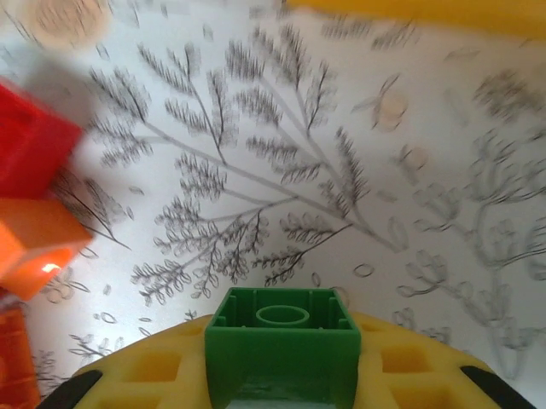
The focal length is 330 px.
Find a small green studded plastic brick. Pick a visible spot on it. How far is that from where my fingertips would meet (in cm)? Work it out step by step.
Where the fingertips would meet: at (279, 331), depth ~ 9.3 cm
Small green studded plastic brick: at (281, 345), depth ~ 6.6 cm
Ahead = object depth - fingertip depth = 6.6 - 9.3 = -2.7 cm
Right of the fingertips ~ 0.0 cm
Down from the fingertips ~ -0.7 cm
Distance = sqrt(ahead**2 + right**2 + down**2) = sqrt((-2.7)**2 + 0.0**2 + (-0.7)**2) = 2.8 cm
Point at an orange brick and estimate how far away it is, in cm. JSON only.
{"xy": [43, 236], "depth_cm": 9.4}
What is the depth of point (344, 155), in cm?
11.4
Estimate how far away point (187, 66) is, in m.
0.115
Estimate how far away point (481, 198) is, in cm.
11.3
